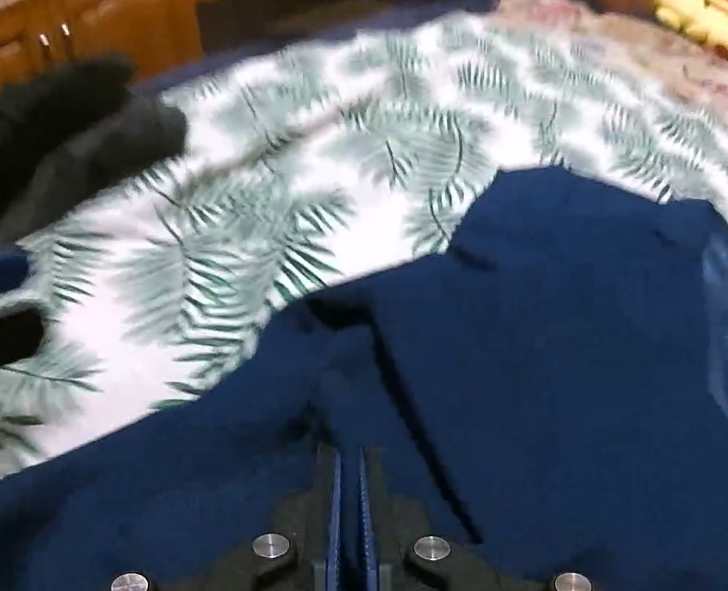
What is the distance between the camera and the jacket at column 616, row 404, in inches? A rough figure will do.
8

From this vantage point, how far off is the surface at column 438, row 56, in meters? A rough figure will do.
0.60

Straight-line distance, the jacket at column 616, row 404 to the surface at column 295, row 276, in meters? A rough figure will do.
0.19

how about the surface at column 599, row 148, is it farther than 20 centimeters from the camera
yes

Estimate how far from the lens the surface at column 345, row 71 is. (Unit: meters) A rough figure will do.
0.55

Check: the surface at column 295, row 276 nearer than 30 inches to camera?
yes

